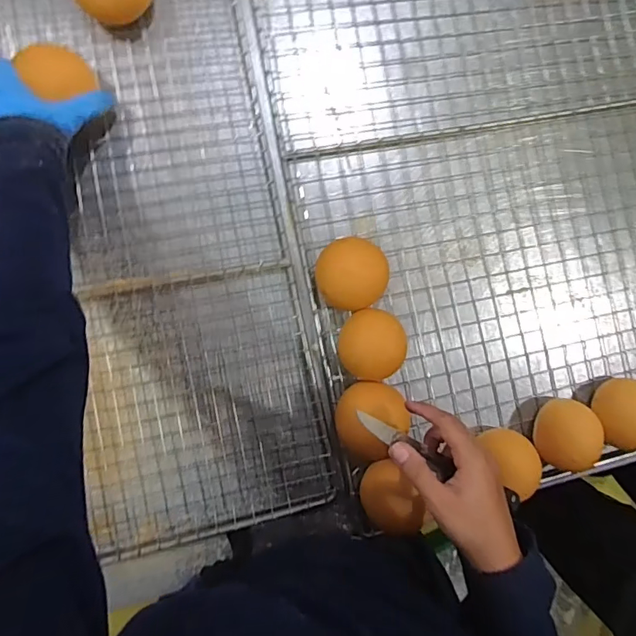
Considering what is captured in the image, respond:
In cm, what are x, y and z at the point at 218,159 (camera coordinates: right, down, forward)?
(-11.0, -17.9, 52.0)

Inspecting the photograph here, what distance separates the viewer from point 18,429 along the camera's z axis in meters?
0.271

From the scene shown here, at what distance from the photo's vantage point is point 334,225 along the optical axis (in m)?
0.533

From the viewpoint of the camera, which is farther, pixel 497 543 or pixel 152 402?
pixel 152 402

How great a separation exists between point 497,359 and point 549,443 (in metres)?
0.110

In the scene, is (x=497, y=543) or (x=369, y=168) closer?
(x=497, y=543)

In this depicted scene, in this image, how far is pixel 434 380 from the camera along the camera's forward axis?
0.544 meters

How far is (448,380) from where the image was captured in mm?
545

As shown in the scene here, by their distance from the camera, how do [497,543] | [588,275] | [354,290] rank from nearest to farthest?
[497,543], [354,290], [588,275]

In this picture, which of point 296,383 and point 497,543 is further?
point 296,383

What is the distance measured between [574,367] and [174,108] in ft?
1.845

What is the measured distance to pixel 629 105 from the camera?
554 millimetres

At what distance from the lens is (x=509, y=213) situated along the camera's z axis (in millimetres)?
551

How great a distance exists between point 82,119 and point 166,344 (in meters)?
0.244

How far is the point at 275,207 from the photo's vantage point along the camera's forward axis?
1.725 ft

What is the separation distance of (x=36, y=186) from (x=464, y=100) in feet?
1.528

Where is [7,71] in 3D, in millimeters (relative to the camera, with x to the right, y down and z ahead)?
(-301, -242, 460)

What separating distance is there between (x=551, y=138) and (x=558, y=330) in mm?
244

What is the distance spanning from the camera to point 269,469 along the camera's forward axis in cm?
52.4

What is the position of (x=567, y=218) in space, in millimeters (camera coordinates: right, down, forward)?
(314, -126, 554)

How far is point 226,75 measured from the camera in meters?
0.517

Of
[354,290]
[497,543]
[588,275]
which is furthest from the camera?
[588,275]

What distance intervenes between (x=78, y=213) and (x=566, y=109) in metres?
0.591
